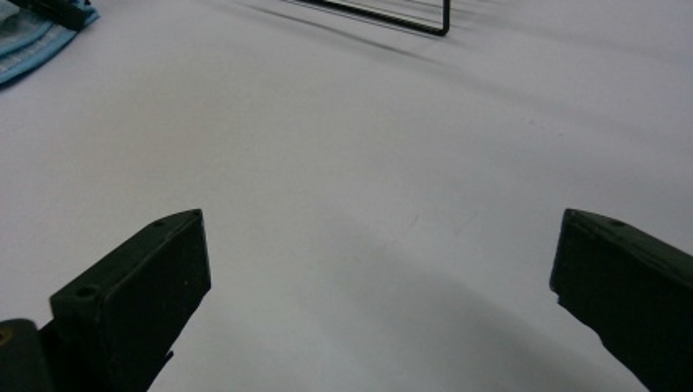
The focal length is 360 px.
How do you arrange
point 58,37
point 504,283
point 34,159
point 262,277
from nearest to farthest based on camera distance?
point 504,283 < point 262,277 < point 34,159 < point 58,37

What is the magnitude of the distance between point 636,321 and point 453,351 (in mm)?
67

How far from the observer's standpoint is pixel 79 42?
0.358 metres

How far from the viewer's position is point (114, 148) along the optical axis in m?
0.238

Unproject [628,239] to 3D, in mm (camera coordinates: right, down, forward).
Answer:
(57, 9, 71)

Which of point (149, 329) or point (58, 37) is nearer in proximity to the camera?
point (149, 329)

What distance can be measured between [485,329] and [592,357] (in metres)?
0.033

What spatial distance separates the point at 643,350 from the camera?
0.226 ft

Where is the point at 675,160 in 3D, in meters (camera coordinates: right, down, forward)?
(0.142, -0.015, 0.151)

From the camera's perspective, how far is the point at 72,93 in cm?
29.6

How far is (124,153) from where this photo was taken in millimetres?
232

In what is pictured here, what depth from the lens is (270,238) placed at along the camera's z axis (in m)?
0.170

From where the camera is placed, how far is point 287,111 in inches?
8.81

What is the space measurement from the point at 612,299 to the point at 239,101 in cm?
22.7

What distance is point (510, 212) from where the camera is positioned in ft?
0.500

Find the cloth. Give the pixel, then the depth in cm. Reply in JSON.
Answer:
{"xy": [31, 41], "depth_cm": 33.6}

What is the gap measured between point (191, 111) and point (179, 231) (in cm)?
19.3

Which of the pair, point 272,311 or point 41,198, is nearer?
point 272,311
